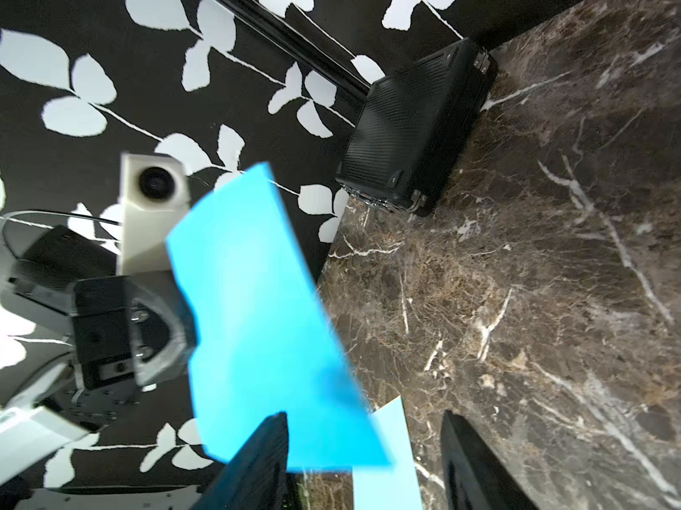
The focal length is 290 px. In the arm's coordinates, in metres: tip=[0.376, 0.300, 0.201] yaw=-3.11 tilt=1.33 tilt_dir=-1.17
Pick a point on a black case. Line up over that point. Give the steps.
Black case: at (422, 107)
Spot straight below the gripper: (612, 464)
Offset right in the image: about -0.017 m
Offset up in the image: about 0.373 m
Image right, in the arm's axes = (cos(yaw), sin(yaw)) = (cos(-3.11), sin(-3.11)) = (-1.000, -0.032)
Image up, in the arm's axes = (-sin(yaw), cos(yaw)) = (0.032, -1.000)
Move = offset right * image right + offset up * image up = -0.017 * (-1.000, -0.032) + 0.373 * (0.032, -1.000) = (0.029, -0.372) m
Goal = tip + move = (0.376, 0.300) + (0.029, -0.372) = (0.405, -0.072) m
Length of the move = sqrt(0.029^2 + (-0.372)^2) = 0.373 m
Lined up already (within 0.02 m)? 0.373 >= 0.02, so no
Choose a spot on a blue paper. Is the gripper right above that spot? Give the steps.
Blue paper: at (384, 489)
Spot straight below the gripper: (612, 464)
Offset right in the image: about -0.233 m
Offset up in the image: about -0.007 m
Image right, in the arm's axes = (cos(yaw), sin(yaw)) = (cos(-3.11), sin(-3.11)) = (-1.000, -0.032)
Image up, in the arm's axes = (-sin(yaw), cos(yaw)) = (0.032, -1.000)
Move = offset right * image right + offset up * image up = -0.233 * (-1.000, -0.032) + (-0.007) * (0.032, -1.000) = (0.233, 0.014) m
Goal = tip + move = (0.376, 0.300) + (0.233, 0.014) = (0.609, 0.314) m
Length of the move = sqrt(0.233^2 + 0.014^2) = 0.233 m
Lined up (within 0.02 m)? 0.233 >= 0.02, so no
